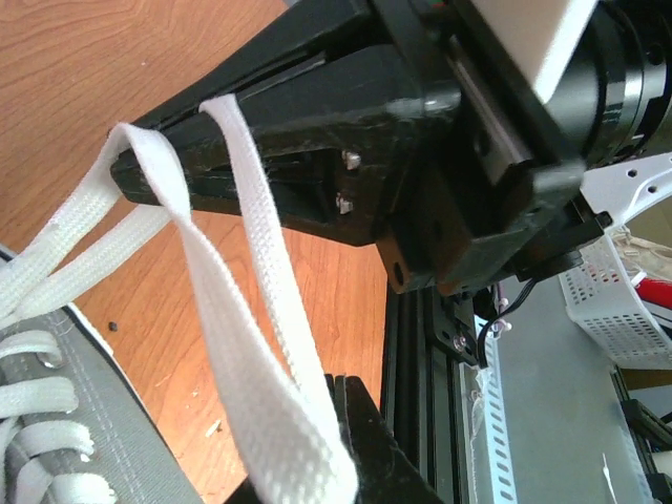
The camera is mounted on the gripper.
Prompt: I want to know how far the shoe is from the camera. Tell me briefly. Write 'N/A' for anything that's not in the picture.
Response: Estimated at 0.118 m.

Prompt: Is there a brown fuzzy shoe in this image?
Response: no

